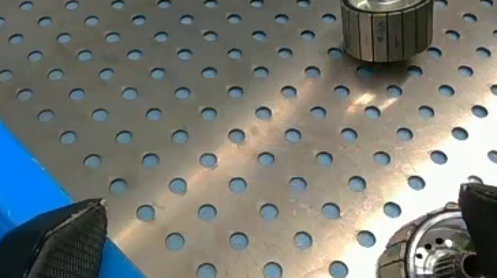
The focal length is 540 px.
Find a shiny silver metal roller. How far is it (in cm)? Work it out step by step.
Pixel: (387, 12)
Opposite edges: (342, 21), (432, 21)
Apparent size = 432 - 342 = 90 px
Actual size: about 3.8 cm
Distance from the camera = focal length * actual size / apparent size = 540 * 3.8 / 90 = 22.8 cm
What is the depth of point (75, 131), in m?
0.21
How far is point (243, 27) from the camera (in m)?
0.25
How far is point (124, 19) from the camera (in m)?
0.25
